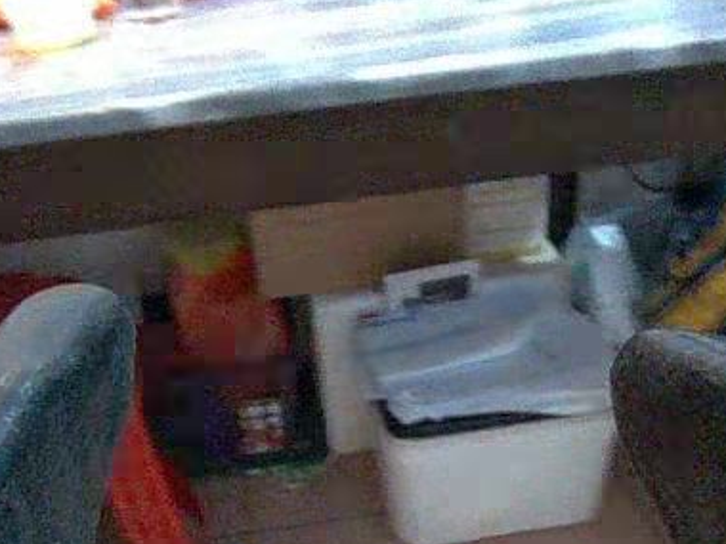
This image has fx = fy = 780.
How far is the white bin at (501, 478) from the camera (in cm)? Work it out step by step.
Real size ≈ 29.6 cm
Edge pixels: (383, 476), (605, 480)
Size in pixels = √((605 - 383)² + (480 - 476)²) = 222 px
Distance from the camera = focal length × real size / size in pixels = 780 × 29.6 / 222 = 104.0 cm
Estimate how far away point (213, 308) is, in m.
1.126
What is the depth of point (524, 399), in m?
0.935
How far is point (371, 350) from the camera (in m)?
1.017
